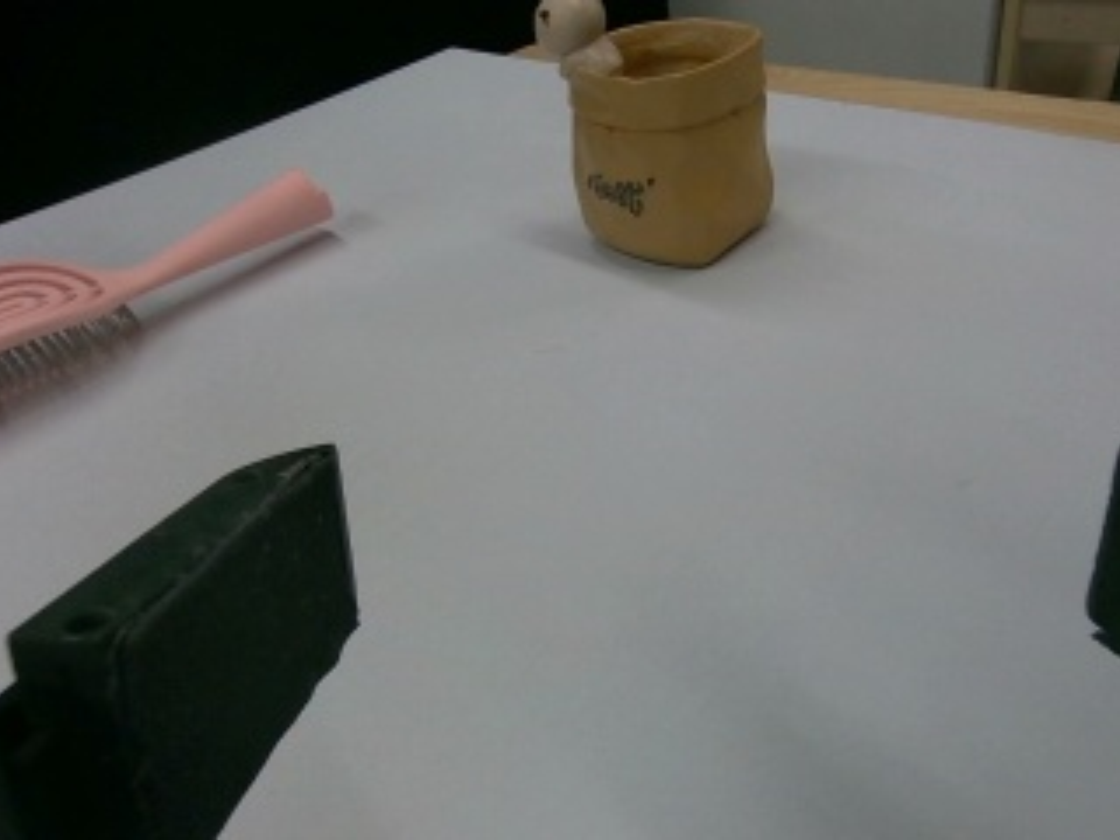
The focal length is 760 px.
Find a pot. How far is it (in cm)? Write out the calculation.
Position in the image: (670, 141)
Endpoints: (571, 137), (763, 125)
Apparent size = √((763 − 571)² + (137 − 125)²) = 192 px
True size ≈ 7.6 cm
Distance from the camera = focal length × true size / apparent size = 760 × 7.6 / 192 = 30.1 cm
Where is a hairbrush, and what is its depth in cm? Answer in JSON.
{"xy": [68, 306], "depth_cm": 32.1}
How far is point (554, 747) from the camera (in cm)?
16.7
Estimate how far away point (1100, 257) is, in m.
0.27
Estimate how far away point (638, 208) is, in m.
0.30
